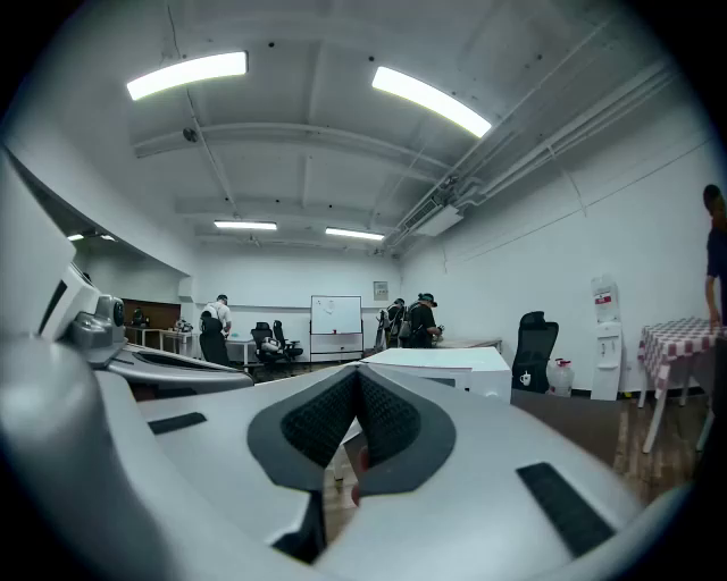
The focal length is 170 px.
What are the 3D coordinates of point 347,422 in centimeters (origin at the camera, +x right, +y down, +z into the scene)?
(-0.9, 8.6, 9.1)

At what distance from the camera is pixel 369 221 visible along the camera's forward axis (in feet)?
11.992

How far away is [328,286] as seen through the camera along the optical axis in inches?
172.49

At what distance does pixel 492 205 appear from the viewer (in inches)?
88.38

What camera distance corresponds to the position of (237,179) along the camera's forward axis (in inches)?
92.50

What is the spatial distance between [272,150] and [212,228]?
8.823 ft

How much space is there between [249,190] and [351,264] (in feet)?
9.827

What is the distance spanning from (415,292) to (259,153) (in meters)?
4.316

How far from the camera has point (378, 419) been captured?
80 mm

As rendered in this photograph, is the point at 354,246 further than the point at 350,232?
Yes

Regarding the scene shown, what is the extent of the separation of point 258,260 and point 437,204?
4.205 m

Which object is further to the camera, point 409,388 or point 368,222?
point 368,222

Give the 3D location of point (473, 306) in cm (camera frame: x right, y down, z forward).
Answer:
(192.1, 36.4, 265.1)

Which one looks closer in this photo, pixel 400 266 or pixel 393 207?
pixel 393 207

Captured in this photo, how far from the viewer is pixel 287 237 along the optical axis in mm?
4024

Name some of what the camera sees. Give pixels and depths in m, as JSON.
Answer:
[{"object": "microwave", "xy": [437, 367], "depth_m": 0.421}]

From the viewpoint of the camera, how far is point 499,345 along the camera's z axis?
2095 mm

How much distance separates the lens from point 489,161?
189.1 cm
